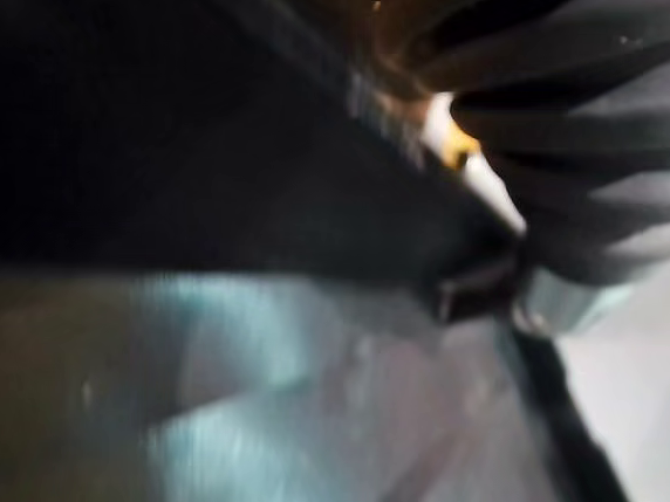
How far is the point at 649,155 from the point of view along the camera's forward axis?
6.2 centimetres

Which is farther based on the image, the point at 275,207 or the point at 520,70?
the point at 275,207

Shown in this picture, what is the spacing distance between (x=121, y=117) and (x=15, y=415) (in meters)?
0.061

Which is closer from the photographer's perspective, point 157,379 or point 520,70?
point 520,70

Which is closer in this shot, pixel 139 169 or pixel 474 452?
pixel 139 169

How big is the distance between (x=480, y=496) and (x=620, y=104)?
151 mm

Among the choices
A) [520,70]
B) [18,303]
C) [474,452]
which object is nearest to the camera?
[520,70]

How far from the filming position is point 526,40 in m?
0.053

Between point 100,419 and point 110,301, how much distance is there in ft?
0.089

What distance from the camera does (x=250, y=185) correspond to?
89 millimetres

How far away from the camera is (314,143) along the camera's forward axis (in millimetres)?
82

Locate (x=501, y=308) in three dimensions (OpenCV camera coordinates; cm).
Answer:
(6.8, 2.3, 13.9)

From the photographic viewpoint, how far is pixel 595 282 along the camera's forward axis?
0.308 feet

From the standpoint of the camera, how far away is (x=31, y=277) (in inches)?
3.23

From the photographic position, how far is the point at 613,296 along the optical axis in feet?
0.391

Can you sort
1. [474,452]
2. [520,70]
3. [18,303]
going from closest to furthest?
[520,70]
[18,303]
[474,452]

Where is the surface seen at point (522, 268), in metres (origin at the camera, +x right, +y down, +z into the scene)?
(0.059, 0.006, 0.108)

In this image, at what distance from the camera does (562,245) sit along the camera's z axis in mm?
91

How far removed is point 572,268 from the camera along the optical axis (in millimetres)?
92

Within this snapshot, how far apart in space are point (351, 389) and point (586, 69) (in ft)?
0.339

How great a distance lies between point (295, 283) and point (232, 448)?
0.169 feet

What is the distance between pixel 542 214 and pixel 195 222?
0.090 m

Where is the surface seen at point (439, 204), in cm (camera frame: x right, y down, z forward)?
(3.3, -1.5, 11.0)
